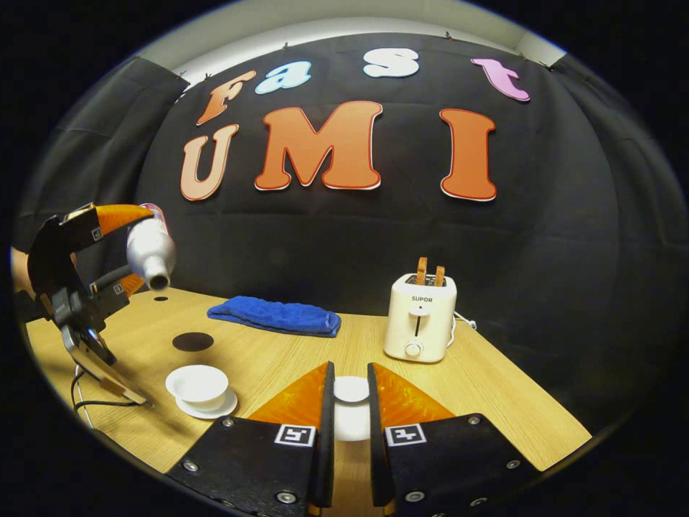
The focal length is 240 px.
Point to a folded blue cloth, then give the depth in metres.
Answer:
(274, 316), 0.543 metres

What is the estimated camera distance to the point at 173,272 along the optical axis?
733 millimetres

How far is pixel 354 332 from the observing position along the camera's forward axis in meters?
0.528

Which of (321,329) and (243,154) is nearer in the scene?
(321,329)

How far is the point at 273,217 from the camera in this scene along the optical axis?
24.47 inches

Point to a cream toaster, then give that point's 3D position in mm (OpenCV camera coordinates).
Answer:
(420, 317), at (126, 112, 357)

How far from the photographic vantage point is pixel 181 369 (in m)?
0.206

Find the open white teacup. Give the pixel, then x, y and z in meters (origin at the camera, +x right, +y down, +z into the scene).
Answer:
(199,385), at (-0.175, 0.169, 0.192)

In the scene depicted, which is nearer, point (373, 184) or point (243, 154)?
point (373, 184)

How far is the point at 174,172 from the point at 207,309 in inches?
25.57

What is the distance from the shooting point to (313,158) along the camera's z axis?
0.561 meters

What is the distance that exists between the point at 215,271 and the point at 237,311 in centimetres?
25.7

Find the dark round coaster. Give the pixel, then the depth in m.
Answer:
(192, 342), 0.382 m

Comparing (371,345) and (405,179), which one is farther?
(405,179)

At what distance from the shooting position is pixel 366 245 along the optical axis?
57.8cm

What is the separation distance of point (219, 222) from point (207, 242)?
0.322 ft

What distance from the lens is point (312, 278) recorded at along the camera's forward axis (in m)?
0.631

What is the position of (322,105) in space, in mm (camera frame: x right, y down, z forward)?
(-66, -510, 530)

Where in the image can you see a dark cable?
[84,403]

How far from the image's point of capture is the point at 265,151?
595mm

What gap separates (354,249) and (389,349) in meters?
0.298

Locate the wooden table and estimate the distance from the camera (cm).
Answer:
(504, 409), 19.4 cm

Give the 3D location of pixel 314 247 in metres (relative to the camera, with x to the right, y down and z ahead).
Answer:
(-0.080, -0.034, 0.611)
